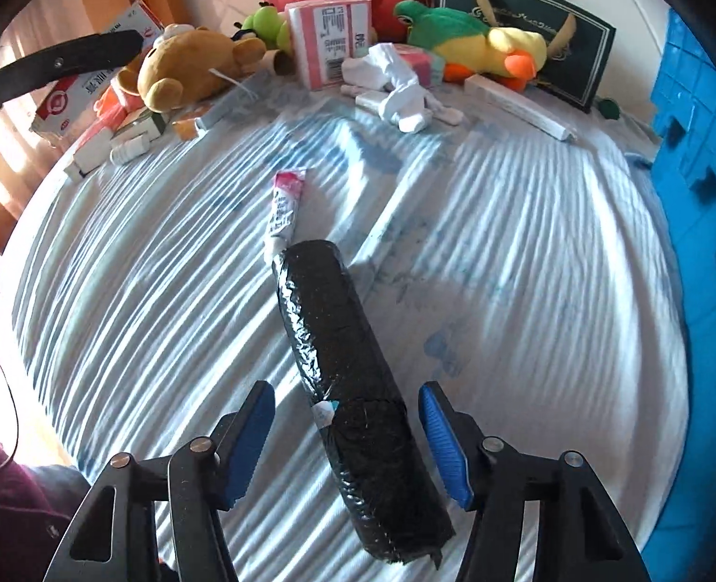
**The point at (432,263) is how far from the point at (291,512) (inches)? Leave out the unit.**
5.9

**depth from camera for the point at (291,512)
Report lengths in inches. Leave out the unit.**
4.2

**Judging from the image, how far is the point at (554,378) from the point at (407,178) (inches)? Leave out the unit.**
6.3

**depth from camera for the point at (432,263)
Report lengths in inches. Leave out the unit.**
6.5

**Distance of the point at (291,467) from camera < 3 inches? Answer yes or no.**
no

**Please verify whether the lens is less than 3 inches from the point at (364,208). Answer yes or no.**
no

